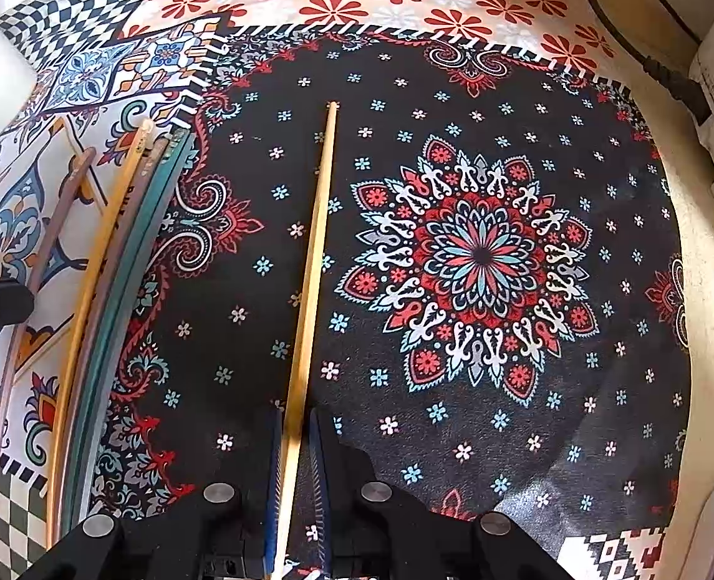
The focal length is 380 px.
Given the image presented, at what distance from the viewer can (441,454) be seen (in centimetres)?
12.0

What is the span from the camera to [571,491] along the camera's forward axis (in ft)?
0.37

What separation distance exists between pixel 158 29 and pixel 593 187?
0.909 feet

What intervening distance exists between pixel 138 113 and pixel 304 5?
0.12 meters

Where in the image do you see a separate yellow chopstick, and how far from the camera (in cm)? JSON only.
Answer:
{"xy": [315, 261], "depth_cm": 13.9}

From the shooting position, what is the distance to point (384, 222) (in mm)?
144

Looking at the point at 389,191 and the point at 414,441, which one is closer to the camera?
the point at 414,441

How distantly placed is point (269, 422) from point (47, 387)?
116 mm

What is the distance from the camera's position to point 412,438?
0.12m

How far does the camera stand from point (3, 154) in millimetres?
169

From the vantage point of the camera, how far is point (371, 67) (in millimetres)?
172

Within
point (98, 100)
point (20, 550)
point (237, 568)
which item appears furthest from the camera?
point (98, 100)

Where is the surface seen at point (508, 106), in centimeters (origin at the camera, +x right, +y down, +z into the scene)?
(7.7, -9.0, 16.4)

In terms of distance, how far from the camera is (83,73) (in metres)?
0.19

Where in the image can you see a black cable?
(688, 95)

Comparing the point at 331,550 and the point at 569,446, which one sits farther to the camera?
the point at 569,446

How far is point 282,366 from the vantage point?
0.424 feet

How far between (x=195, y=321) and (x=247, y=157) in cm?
7.4

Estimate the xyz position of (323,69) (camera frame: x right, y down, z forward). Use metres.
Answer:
(-0.012, -0.112, 0.171)
